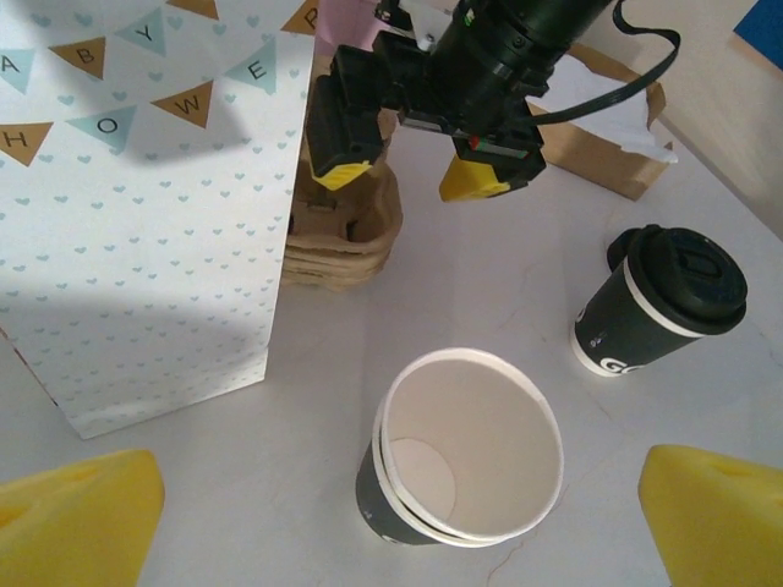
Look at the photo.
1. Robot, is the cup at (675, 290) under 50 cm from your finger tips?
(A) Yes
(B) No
A
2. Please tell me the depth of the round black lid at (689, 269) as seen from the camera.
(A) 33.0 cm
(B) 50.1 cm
A
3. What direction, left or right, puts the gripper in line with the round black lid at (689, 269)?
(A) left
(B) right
B
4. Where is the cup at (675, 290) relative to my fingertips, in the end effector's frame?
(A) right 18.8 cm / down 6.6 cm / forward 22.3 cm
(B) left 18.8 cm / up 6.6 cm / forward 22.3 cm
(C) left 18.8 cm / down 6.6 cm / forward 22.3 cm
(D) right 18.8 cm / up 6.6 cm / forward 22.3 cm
A
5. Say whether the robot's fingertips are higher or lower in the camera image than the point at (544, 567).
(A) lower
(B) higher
B
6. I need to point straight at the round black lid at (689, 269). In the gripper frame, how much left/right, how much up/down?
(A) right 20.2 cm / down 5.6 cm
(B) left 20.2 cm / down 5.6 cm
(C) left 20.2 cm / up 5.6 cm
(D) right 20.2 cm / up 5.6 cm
A
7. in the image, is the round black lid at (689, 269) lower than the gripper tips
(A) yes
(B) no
B
